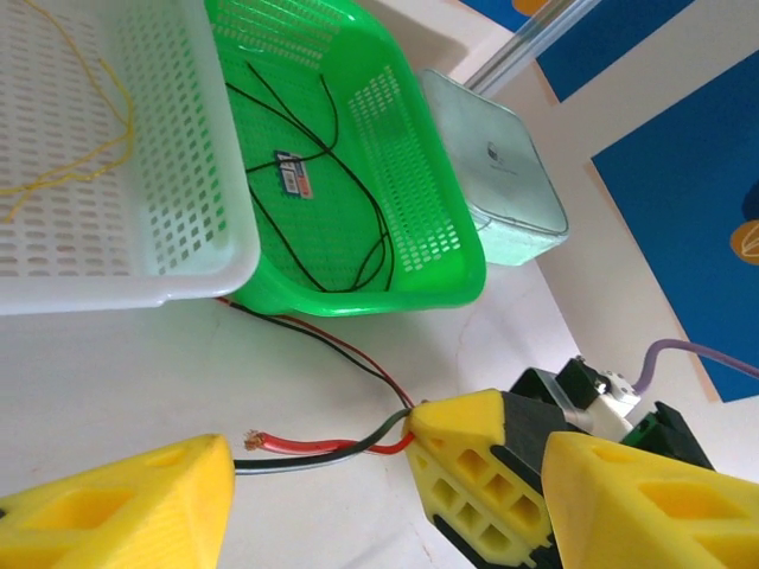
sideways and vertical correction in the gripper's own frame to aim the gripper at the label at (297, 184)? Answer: left by 89 millimeters, down by 42 millimeters
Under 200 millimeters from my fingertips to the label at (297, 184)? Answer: nope
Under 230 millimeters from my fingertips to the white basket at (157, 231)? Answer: nope
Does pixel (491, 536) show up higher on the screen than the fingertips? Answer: nope
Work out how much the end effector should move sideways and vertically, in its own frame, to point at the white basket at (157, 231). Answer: left by 165 millimeters, down by 40 millimeters
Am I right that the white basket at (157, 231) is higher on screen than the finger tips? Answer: yep
